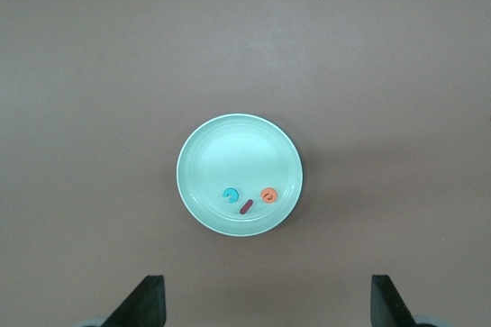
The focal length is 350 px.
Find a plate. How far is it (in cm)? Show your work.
Pixel: (237, 156)
Edges: (177, 175), (302, 175)
Apparent size = 302 - 177 = 125 px
Actual size ~ 19.7 cm
Distance from the camera = focal length * actual size / apparent size = 350 * 19.7 / 125 = 55.2 cm
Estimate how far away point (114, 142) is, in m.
0.562
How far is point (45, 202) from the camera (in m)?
0.576
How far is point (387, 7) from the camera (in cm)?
53.6
